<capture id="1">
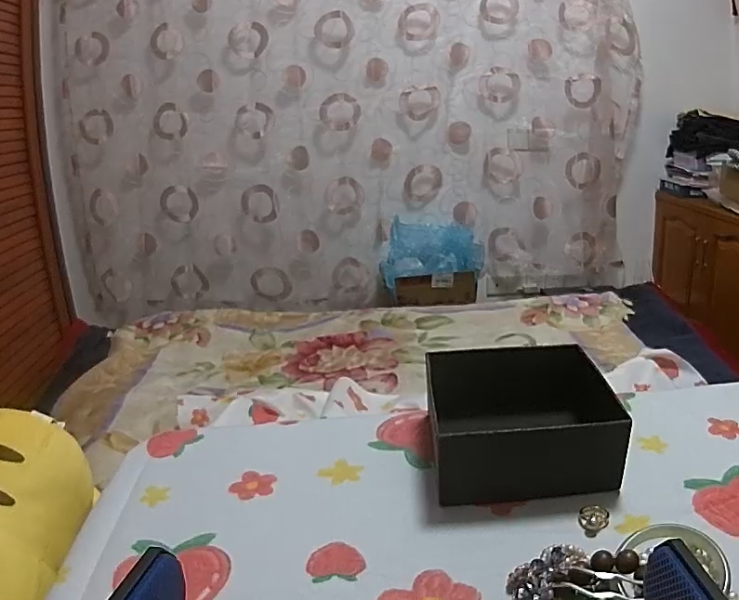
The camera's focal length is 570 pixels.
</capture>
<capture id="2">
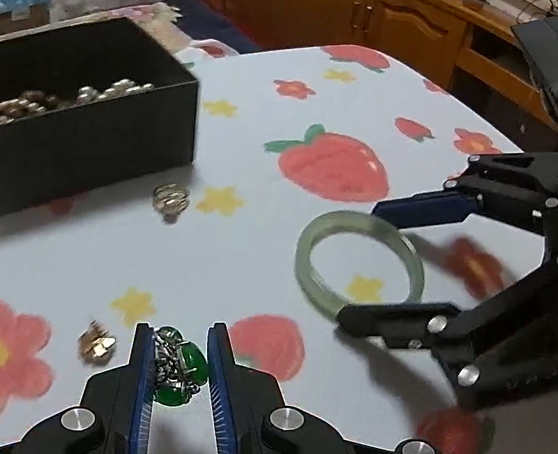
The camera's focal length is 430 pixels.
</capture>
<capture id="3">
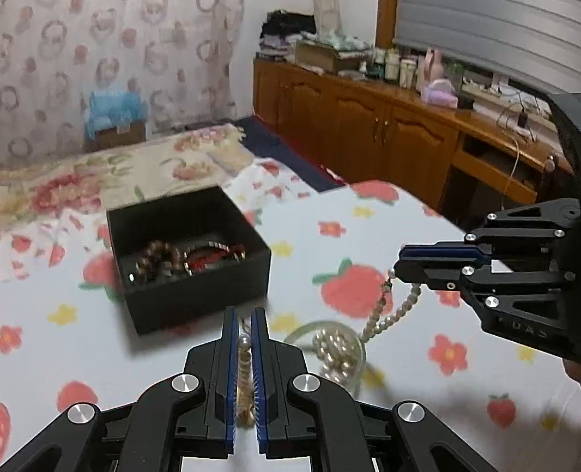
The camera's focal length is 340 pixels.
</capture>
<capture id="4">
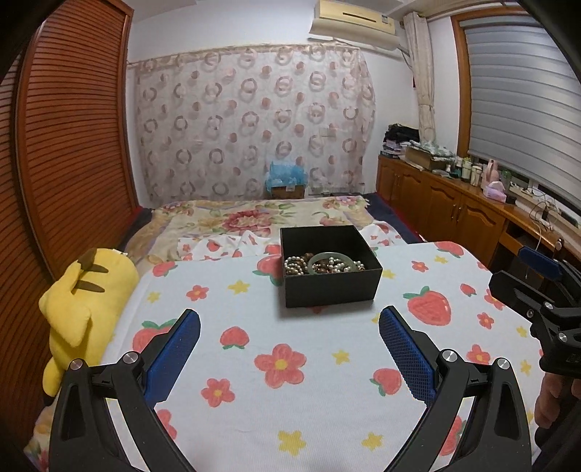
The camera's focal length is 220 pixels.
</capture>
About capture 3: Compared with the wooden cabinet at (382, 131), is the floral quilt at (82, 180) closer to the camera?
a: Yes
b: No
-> a: Yes
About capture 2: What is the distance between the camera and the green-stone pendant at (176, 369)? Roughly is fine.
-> 0.1 metres
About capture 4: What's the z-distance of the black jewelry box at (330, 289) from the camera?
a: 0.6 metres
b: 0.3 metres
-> b: 0.3 metres
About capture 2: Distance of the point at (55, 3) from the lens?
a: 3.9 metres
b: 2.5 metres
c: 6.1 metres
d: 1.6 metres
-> d: 1.6 metres
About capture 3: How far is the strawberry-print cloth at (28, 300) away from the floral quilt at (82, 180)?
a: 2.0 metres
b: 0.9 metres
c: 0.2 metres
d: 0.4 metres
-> b: 0.9 metres
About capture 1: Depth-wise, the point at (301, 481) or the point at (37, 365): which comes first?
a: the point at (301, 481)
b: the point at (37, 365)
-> a: the point at (301, 481)
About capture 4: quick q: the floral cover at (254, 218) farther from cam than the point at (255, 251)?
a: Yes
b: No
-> a: Yes
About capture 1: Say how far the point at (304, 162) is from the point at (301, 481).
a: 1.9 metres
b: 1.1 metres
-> a: 1.9 metres
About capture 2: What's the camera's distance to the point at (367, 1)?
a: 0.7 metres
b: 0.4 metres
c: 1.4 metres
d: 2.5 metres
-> c: 1.4 metres
